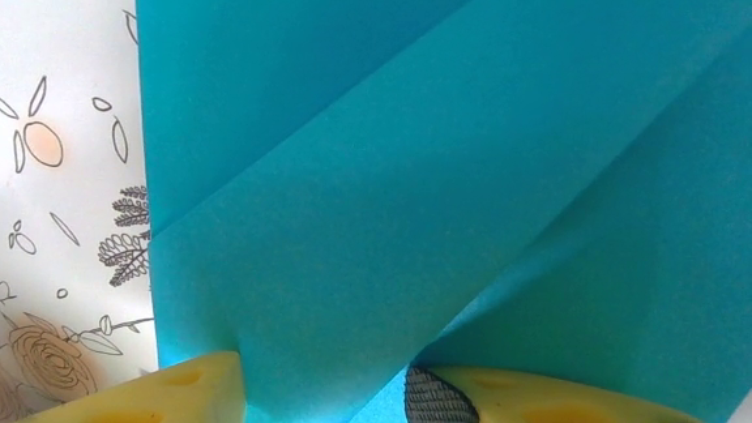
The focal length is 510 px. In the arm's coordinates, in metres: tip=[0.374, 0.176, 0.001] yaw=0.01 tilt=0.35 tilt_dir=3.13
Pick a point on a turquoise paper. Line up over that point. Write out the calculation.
Turquoise paper: pixel (379, 115)
Where the gripper would land: (344, 371)
Gap right in the picture ≈ 0.008 m
Gap up in the picture ≈ 0.051 m
Picture right, in the arm's axes = (cos(yaw), sin(yaw)) = (cos(0.01), sin(0.01)) = (1.000, 0.010)
Picture up, in the arm's axes = (-sin(yaw), cos(yaw)) = (-0.010, 1.000)
Move = gap right * picture right + gap up * picture up = 0.008 * (1.000, 0.010) + 0.051 * (-0.010, 1.000) = (0.007, 0.051) m
New position = tip + move = (0.374, 0.176) + (0.007, 0.051) = (0.381, 0.227) m
Length of the move = sqrt(0.007^2 + 0.051^2) = 0.051 m
Lined up before the move (within 0.02 m)? 0.051 >= 0.02, so no
